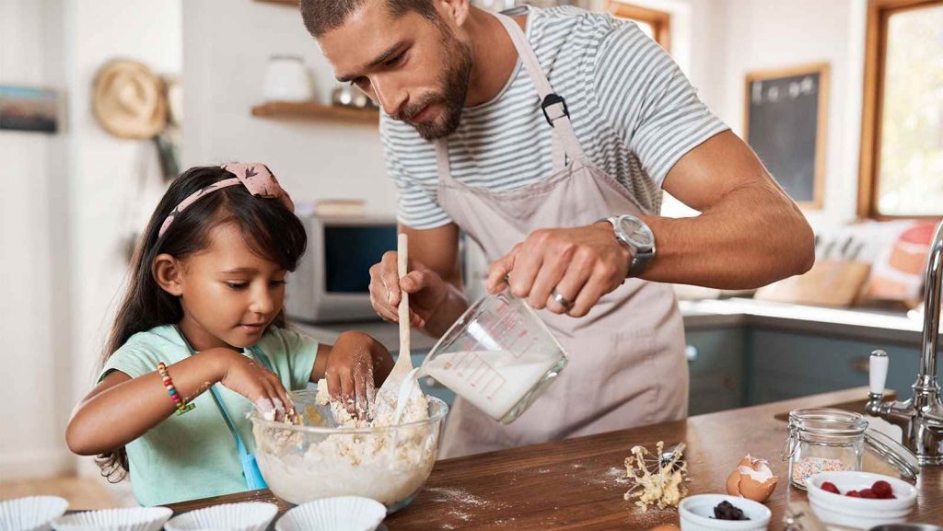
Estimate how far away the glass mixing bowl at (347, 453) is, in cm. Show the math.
Edge pixels: (253, 442), (438, 450)
Physical size ~ 20.4 cm
Apparent size = sqrt((438 - 253)**2 + (450 - 442)**2) = 185 px
Focal length ~ 820 px
Depth = focal length * physical size / apparent size = 820 * 20.4 / 185 = 90.4 cm
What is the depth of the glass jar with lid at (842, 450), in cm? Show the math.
Edge pixels: (783, 459), (912, 453)
Physical size ~ 16.8 cm
Apparent size = sqrt((912 - 783)**2 + (459 - 453)**2) = 129 px
Depth = focal length * physical size / apparent size = 820 * 16.8 / 129 = 106.8 cm
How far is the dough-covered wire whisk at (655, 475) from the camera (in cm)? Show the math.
Edge pixels: (660, 441), (660, 510)
Physical size ~ 8.4 cm
Apparent size = 510 - 441 = 69 px
Depth = focal length * physical size / apparent size = 820 * 8.4 / 69 = 99.8 cm
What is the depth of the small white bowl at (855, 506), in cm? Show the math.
Edge pixels: (806, 489), (916, 502)
Physical size ~ 11.3 cm
Apparent size = sqrt((916 - 806)**2 + (502 - 489)**2) = 111 px
Depth = focal length * physical size / apparent size = 820 * 11.3 / 111 = 83.5 cm
